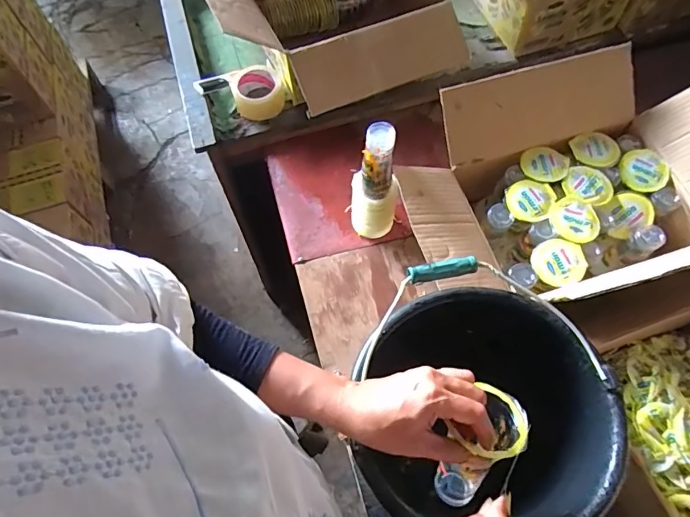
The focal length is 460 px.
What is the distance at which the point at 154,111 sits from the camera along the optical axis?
5.987ft

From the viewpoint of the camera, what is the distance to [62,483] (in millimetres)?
176

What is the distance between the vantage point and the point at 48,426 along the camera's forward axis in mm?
183

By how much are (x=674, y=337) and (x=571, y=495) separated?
32.9 centimetres

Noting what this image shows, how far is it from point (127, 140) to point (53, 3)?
0.937 m

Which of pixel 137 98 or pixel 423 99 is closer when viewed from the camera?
pixel 423 99

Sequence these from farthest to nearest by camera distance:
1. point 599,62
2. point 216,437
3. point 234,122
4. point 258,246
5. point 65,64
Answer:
1. point 65,64
2. point 258,246
3. point 234,122
4. point 599,62
5. point 216,437

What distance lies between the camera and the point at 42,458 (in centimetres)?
17.4

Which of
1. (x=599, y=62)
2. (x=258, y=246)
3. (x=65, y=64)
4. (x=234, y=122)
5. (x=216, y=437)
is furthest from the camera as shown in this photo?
(x=65, y=64)

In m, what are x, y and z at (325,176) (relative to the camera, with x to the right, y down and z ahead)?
(-0.038, -0.159, 0.880)

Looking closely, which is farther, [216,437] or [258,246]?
[258,246]

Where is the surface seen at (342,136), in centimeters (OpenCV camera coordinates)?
(-0.5, -24.4, 91.0)

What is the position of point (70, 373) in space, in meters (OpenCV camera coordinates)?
(-0.120, 0.050, 0.199)

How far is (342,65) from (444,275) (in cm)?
49.1

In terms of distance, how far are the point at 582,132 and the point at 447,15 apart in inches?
12.70

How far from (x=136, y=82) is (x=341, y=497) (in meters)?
1.776

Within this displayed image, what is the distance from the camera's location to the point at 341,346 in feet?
2.438

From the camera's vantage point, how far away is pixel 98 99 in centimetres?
181.1

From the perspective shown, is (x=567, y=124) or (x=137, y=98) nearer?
(x=567, y=124)

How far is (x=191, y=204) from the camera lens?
5.554 ft

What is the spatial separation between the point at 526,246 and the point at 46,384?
65.2 centimetres

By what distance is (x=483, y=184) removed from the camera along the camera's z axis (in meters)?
0.770

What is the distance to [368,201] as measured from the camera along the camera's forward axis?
0.719 meters
